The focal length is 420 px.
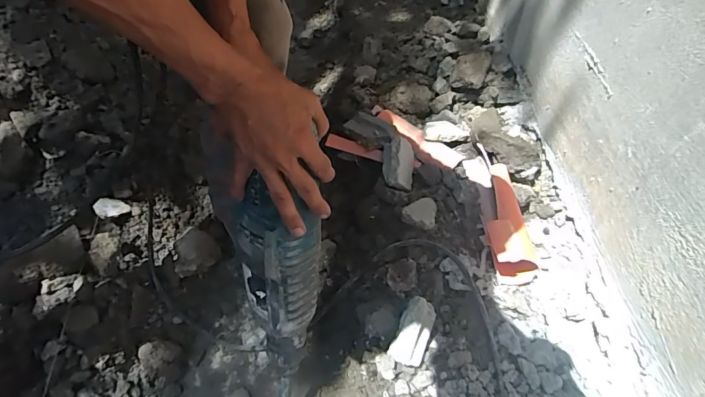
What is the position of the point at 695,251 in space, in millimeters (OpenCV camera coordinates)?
(353, 54, 430)

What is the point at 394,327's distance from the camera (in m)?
0.587

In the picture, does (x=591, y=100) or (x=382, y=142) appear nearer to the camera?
(x=591, y=100)

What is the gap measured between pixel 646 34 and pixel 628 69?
4.5 centimetres

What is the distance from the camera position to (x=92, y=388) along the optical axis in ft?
1.899

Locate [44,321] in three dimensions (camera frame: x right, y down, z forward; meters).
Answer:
(-0.436, 0.174, 0.593)

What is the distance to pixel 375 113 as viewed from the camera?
2.775 ft

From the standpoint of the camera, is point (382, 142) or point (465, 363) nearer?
point (465, 363)

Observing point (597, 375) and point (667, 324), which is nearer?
point (667, 324)

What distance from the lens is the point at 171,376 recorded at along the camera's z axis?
0.638m

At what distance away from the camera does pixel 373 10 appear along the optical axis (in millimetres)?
1127

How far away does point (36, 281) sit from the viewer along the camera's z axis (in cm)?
60.8

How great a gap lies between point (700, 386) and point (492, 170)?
377mm

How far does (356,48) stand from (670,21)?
27.15 inches

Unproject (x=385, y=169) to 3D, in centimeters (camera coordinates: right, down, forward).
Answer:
(5.8, -5.1, 74.7)

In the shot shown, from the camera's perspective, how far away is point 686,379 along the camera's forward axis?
448 mm

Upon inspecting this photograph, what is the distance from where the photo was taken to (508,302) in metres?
0.598

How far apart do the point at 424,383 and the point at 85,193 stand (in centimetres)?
64.2

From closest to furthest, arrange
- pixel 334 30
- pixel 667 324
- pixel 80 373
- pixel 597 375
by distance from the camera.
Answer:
1. pixel 667 324
2. pixel 597 375
3. pixel 80 373
4. pixel 334 30

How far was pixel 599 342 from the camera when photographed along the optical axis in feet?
1.811

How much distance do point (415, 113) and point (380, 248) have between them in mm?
306

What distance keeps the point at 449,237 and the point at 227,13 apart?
17.97 inches

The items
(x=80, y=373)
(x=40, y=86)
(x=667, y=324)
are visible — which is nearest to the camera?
(x=667, y=324)
